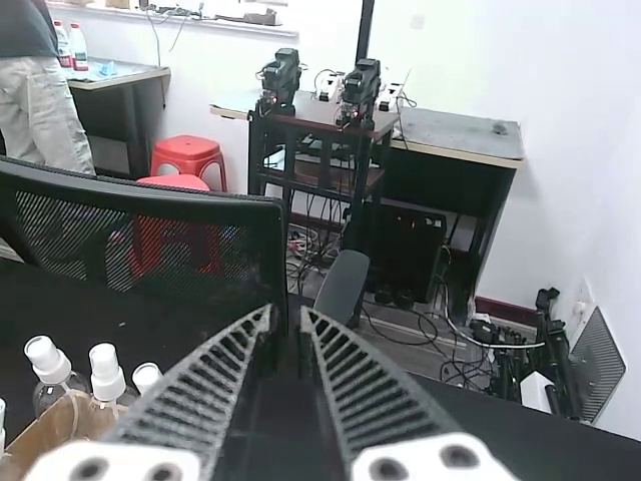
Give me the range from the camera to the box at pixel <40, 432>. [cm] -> 32.3 cm
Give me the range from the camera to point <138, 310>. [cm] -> 56.1 cm
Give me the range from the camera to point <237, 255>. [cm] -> 49.1 cm
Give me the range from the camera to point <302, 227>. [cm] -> 192.6 cm
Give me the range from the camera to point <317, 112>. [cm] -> 120.6 cm
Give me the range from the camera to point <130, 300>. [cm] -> 57.5 cm
